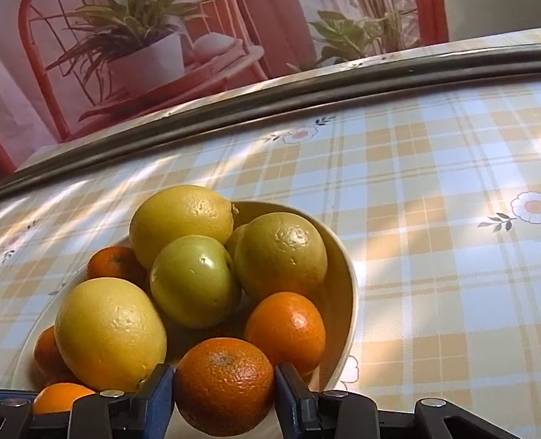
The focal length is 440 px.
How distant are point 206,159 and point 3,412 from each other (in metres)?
0.352

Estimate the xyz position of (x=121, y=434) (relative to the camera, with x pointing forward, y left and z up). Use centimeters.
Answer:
(8.4, 3.2, -4.6)

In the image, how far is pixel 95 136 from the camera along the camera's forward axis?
24.94 inches

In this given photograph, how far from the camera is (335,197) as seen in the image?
300mm

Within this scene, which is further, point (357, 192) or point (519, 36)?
point (519, 36)

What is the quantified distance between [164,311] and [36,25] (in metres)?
0.683

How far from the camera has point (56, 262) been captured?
0.359 m

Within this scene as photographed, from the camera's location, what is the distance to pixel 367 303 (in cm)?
21.9

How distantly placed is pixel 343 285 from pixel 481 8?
1388 millimetres

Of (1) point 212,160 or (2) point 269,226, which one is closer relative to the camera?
(2) point 269,226

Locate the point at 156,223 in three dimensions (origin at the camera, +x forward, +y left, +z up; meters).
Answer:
(0.247, 0.063, -0.002)

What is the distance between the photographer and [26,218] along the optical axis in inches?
18.39

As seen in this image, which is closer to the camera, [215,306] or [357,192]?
[215,306]

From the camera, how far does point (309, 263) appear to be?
206 millimetres

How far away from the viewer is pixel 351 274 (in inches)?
7.85

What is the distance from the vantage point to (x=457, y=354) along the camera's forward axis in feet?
0.582

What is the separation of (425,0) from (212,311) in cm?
99.1
